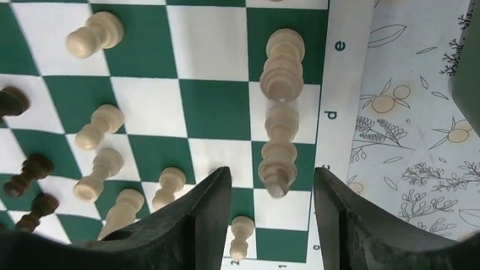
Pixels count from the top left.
Which direction, right or left, do you sweep the dark brown pawn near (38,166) to get it closer to the gripper, as the camera sees it?
Options: left | right
-> right
With pixel columns counted from the left edge, is the centre column minus the dark brown pawn's column negative or positive?
Options: positive | negative
-> positive
